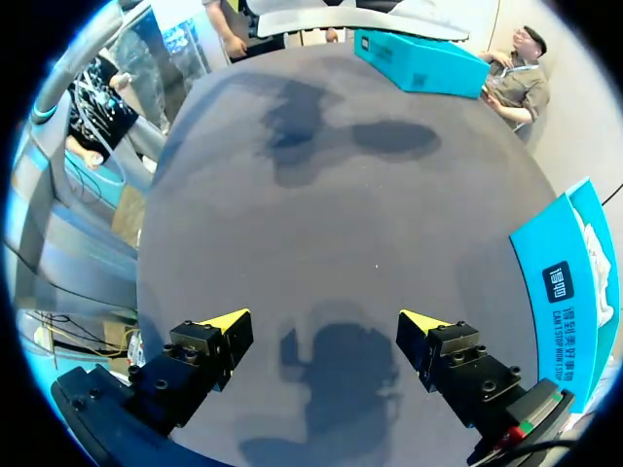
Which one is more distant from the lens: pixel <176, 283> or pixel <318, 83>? Pixel <318, 83> is the farther one.
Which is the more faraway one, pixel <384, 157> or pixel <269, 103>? Farther: pixel <269, 103>
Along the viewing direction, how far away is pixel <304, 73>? 448 mm from the camera.
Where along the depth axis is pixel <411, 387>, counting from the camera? About 182 mm from the camera.
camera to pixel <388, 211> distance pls That's 267 mm.
